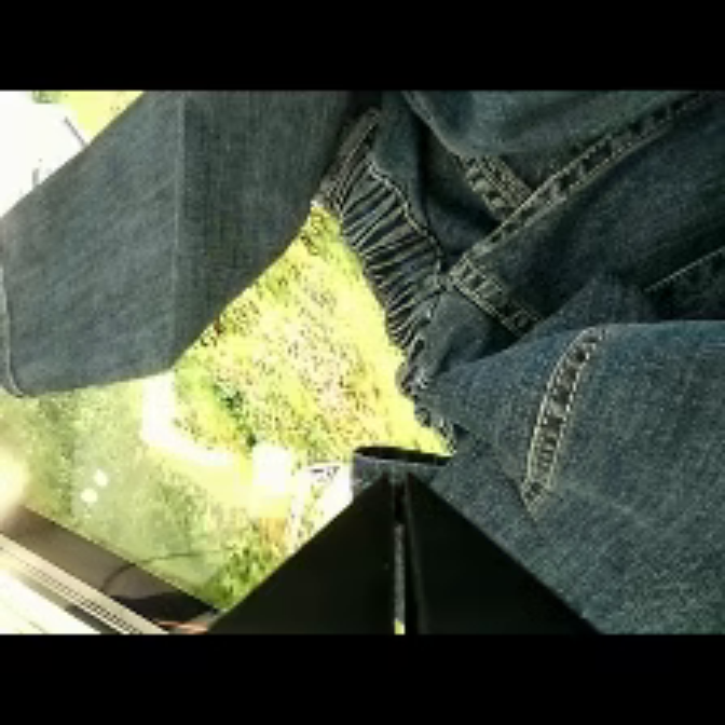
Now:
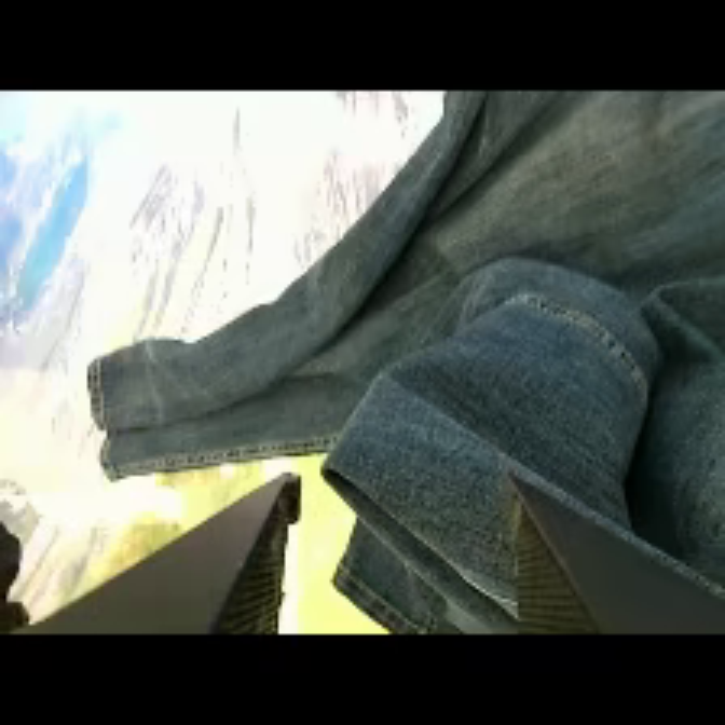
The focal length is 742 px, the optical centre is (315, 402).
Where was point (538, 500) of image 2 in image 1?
on the gripper
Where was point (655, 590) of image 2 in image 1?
on the gripper
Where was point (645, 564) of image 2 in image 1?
on the gripper
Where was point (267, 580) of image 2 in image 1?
on the gripper
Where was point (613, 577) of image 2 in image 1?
on the gripper
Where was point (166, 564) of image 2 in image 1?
on the gripper
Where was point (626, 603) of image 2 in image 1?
on the gripper
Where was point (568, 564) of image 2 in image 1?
on the gripper
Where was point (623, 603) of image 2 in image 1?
on the gripper
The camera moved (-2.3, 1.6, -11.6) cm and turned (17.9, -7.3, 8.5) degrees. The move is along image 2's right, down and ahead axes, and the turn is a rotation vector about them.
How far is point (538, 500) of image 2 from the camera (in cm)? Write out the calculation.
In image 1: it moves with the camera, so can't triangulate
Depth ≈ 14.7 cm
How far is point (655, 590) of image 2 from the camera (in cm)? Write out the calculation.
In image 1: it moves with the camera, so can't triangulate
Depth ≈ 10.9 cm
